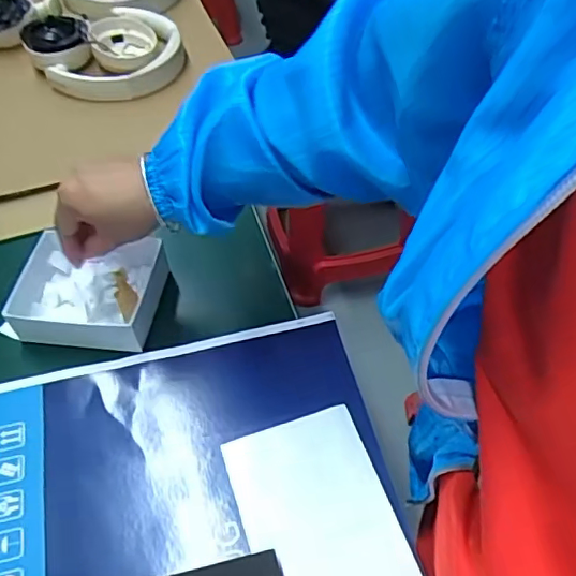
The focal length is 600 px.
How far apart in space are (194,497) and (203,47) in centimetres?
70.5

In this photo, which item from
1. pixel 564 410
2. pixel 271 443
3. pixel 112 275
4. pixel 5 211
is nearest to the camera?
pixel 564 410

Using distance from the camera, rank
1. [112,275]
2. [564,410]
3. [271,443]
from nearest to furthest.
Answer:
[564,410], [271,443], [112,275]

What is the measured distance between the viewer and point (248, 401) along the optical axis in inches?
18.06

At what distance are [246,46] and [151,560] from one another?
2023mm

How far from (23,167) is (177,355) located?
0.434 metres

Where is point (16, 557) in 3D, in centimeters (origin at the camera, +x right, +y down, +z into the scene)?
(-17.8, 17.7, 39.2)

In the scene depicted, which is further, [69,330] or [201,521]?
[69,330]

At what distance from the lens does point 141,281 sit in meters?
0.524

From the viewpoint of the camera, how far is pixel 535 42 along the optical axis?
0.178 m

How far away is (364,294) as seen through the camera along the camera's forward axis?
140.2 cm

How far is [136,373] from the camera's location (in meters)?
0.477

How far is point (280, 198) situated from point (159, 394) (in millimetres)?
179

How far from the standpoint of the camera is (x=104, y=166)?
423 mm

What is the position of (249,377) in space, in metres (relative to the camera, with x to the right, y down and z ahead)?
(-0.030, 0.071, 0.475)

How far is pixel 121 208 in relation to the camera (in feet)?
1.369

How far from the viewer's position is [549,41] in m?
0.174

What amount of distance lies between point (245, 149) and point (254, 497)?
0.762ft

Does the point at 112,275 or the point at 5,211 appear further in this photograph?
the point at 5,211

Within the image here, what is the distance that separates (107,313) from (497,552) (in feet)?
1.206

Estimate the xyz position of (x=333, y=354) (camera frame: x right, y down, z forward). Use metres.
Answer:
(0.037, 0.055, 0.486)

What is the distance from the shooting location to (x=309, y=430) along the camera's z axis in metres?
0.440

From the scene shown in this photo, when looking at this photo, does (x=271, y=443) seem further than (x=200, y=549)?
Yes
